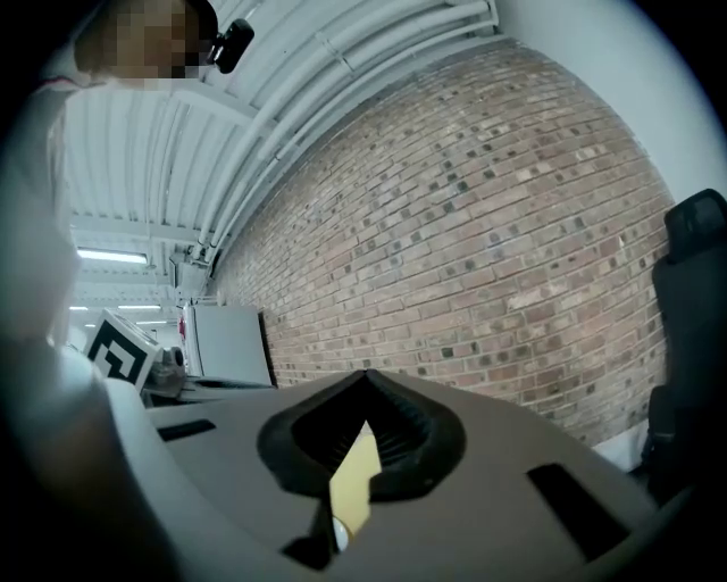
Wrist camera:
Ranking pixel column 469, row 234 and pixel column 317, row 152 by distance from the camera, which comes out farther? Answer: Pixel column 317, row 152.
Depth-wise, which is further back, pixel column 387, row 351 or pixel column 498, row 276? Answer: Pixel column 387, row 351.
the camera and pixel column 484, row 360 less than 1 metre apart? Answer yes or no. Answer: Yes.
